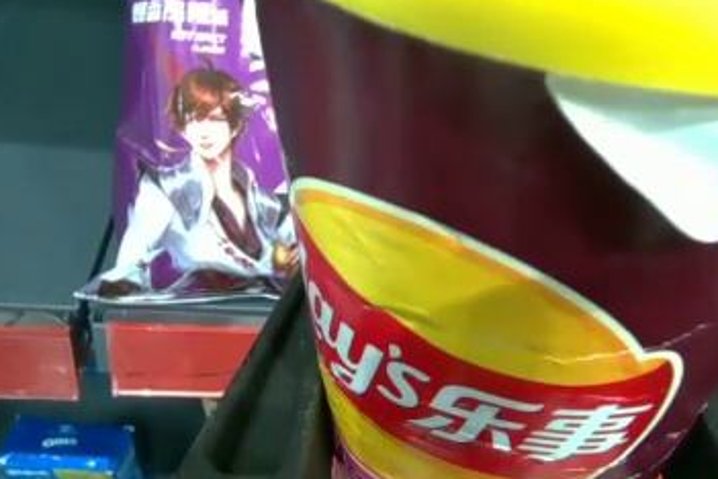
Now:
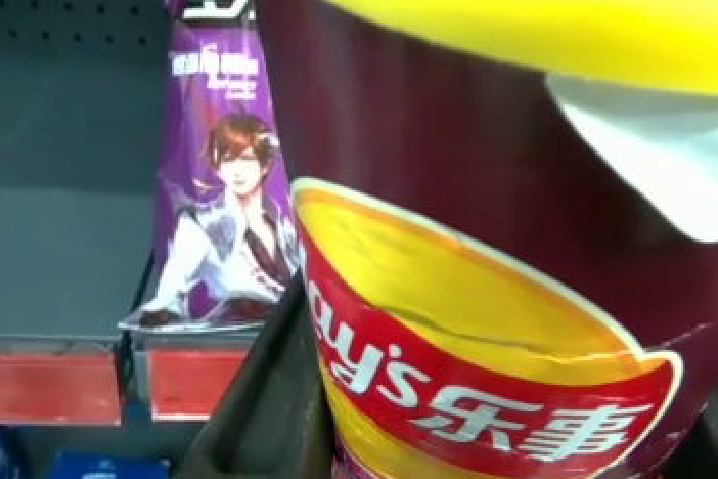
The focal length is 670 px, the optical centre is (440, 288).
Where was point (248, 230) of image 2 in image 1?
[216, 197]
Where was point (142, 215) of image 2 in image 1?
[98, 174]
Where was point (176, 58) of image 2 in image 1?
[137, 3]
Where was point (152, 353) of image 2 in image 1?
[111, 325]
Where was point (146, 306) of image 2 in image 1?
[104, 275]
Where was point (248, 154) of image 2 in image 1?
[217, 115]
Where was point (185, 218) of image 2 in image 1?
[146, 182]
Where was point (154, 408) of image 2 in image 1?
[114, 383]
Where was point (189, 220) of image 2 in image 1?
[151, 184]
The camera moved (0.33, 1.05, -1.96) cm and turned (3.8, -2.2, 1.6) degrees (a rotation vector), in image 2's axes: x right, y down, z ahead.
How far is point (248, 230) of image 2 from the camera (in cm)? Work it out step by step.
Match in image 1: (216, 197)
Lens distortion: small
Without the rotation = (216, 197) rotated by (-3.8, 2.2, -1.6) degrees = (244, 249)
Disparity in y = 249 - 230 = 19 px
Pixels from centre = 249 - 288 = -39 px
Depth = (focal length · move down - pixels from centre · move ahead) / disparity = (670 · 1.05 - (-39) · (-1.96)) / 19 = (703.5 - 76.44) / 19 = 627.06 / 19 = 33.0 cm
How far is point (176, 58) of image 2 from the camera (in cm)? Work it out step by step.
Match in image 1: (137, 3)
Lens distortion: small
Without the rotation = (137, 3) rotated by (-3.8, 2.2, -1.6) degrees = (168, 66)
Disparity in x = 168 - 176 = -8 px, too small to triangulate
Depth by eye ≈ 32.0 cm
